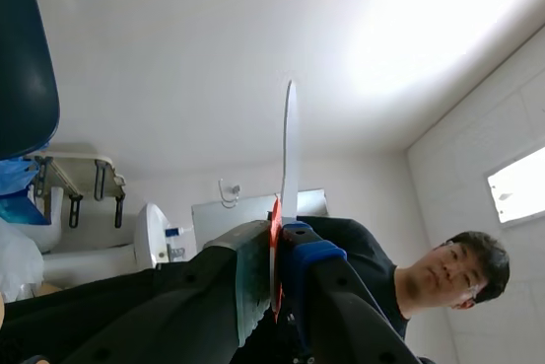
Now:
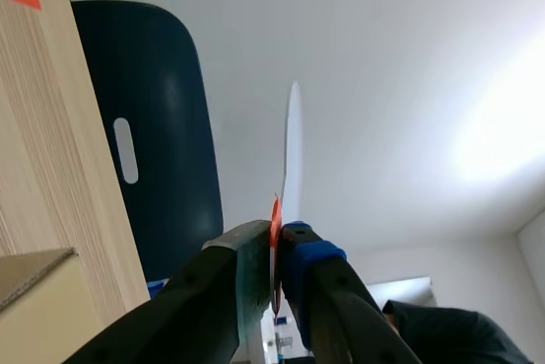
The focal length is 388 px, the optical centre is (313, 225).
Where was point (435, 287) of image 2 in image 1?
[327, 198]
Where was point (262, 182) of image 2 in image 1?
[138, 73]
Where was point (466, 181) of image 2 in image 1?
[360, 91]
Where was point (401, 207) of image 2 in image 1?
[296, 115]
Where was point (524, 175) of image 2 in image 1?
[415, 90]
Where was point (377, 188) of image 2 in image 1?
[270, 92]
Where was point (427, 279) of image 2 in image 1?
[321, 192]
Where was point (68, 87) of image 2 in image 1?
out of view
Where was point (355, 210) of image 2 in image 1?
[247, 115]
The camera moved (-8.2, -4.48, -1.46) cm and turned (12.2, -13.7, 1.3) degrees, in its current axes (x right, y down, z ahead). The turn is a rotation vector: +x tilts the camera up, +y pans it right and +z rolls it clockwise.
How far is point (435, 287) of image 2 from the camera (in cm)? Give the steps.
Match in image 1: (327, 198)
Lens distortion: small
Without the rotation = (327, 198) rotated by (-12.2, 13.7, -1.3) degrees = (424, 281)
Disparity in x = 424 - 435 = -11 px
Pixels from centre = 424 - 313 = 111 px
Depth = (focal length * move right - pixels from centre * move ahead) / disparity = (388 * (-8.2) - 111 * (-1.46)) / (-11) = (-3181.6 - (-162.06)) / (-11) = -3019.54 / (-11) = 274.5 cm
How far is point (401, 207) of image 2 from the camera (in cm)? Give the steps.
Match in image 1: (296, 115)
Lens distortion: small
Without the rotation = (296, 115) rotated by (-12.2, 13.7, -1.3) degrees = (387, 199)
Disparity in x = 387 - 401 = -14 px
Pixels from centre = 387 - 313 = 74 px
Depth = (focal length * move right - pixels from centre * move ahead) / disparity = (388 * (-8.2) - 74 * (-1.46)) / (-14) = (-3181.6 - (-108.04)) / (-14) = -3073.56 / (-14) = 219.5 cm
